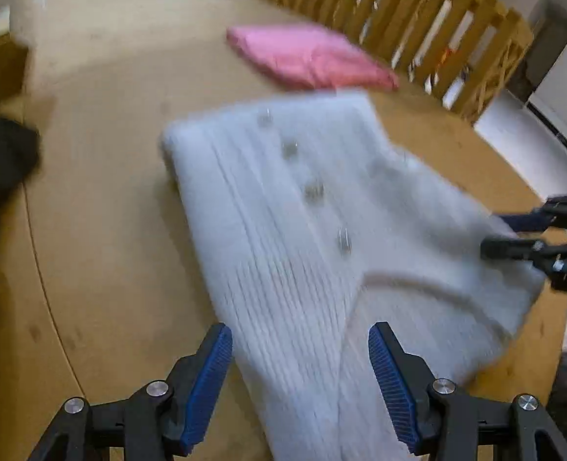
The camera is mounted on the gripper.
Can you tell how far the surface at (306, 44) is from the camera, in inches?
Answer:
18.2 inches
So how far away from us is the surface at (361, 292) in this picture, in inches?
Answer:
7.7 inches
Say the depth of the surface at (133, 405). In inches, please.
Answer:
2.6 inches
